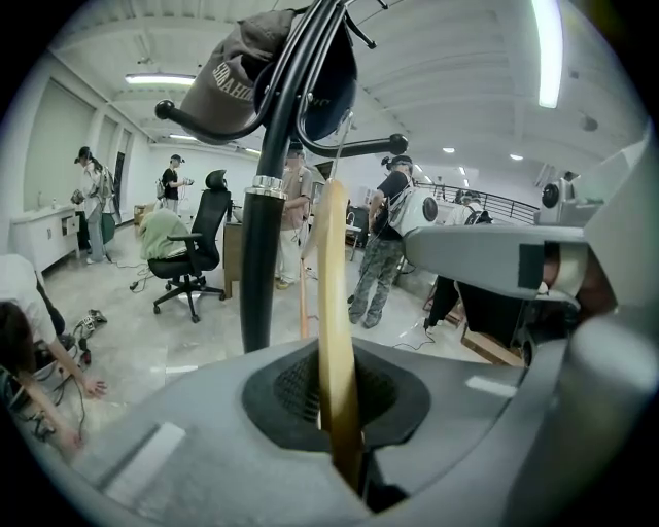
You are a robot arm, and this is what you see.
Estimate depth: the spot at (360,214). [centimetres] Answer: ~352.5 centimetres
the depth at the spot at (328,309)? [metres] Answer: ~0.088 metres
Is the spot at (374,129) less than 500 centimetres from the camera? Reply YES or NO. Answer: YES
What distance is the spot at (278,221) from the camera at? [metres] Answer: ~0.184 metres
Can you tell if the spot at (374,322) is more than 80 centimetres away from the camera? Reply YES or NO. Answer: YES
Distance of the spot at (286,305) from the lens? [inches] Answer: ~61.7 inches
